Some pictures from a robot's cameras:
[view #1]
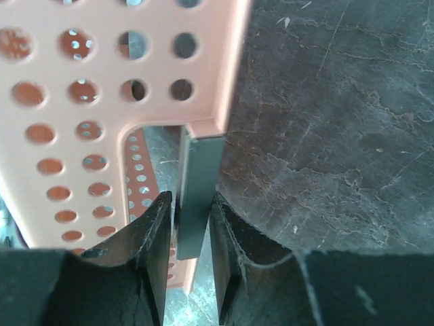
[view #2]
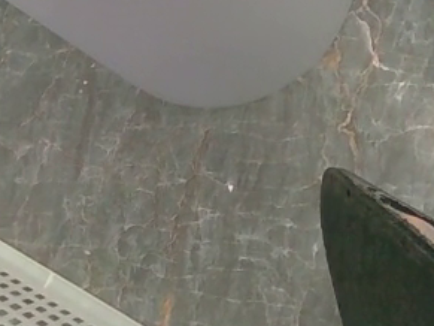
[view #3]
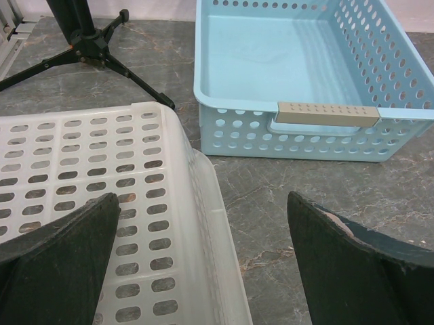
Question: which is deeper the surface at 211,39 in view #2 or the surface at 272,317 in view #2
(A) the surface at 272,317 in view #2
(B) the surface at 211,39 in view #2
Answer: (A)

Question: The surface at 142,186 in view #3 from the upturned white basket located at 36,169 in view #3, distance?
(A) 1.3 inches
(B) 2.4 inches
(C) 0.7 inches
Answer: (B)

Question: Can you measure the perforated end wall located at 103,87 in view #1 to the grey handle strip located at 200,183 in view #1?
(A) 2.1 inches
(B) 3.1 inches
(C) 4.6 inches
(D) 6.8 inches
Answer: (A)

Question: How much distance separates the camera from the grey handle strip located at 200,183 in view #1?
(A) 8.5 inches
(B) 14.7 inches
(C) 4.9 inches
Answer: (C)

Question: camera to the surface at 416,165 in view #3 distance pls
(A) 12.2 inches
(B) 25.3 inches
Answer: (A)

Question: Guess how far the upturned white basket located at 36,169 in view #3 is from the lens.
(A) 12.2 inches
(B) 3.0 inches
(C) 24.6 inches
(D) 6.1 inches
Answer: (D)

